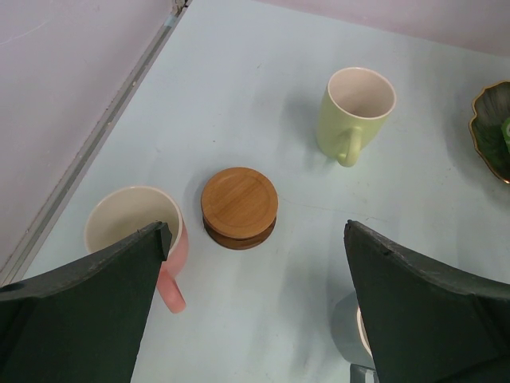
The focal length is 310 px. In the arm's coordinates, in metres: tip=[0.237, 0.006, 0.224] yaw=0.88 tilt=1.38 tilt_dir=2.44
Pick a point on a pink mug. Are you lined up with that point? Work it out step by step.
Pink mug: at (124, 211)
Spot straight below the gripper: (246, 306)
Gap right in the picture ≈ -0.119 m
Gap up in the picture ≈ 0.073 m
Picture right, in the arm's axes = (cos(yaw), sin(yaw)) = (cos(0.88), sin(0.88)) = (0.637, 0.771)
Picture up, in the arm's axes = (-sin(yaw), cos(yaw)) = (-0.771, 0.637)
Move = gap right × picture right + gap up × picture up = -0.119 × (0.637, 0.771) + 0.073 × (-0.771, 0.637) = (-0.132, -0.045) m
Goal = tip + move = (0.237, 0.006) + (-0.132, -0.045) = (0.105, -0.039) m
Length of the move = √((-0.132)² + (-0.045)²) = 0.139 m
Lined up (within 0.02 m)? 0.139 ≥ 0.02, so no
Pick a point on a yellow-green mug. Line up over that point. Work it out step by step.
Yellow-green mug: at (360, 97)
Spot straight below the gripper: (246, 306)
Gap right in the picture ≈ 0.144 m
Gap up in the picture ≈ 0.242 m
Picture right, in the arm's axes = (cos(yaw), sin(yaw)) = (cos(0.88), sin(0.88)) = (0.637, 0.771)
Picture up, in the arm's axes = (-sin(yaw), cos(yaw)) = (-0.771, 0.637)
Move = gap right × picture right + gap up × picture up = 0.144 × (0.637, 0.771) + 0.242 × (-0.771, 0.637) = (-0.095, 0.265) m
Goal = tip + move = (0.237, 0.006) + (-0.095, 0.265) = (0.142, 0.271) m
Length of the move = √((-0.095)² + 0.265²) = 0.282 m
Already lined up (within 0.02 m)? 0.282 ≥ 0.02, so no
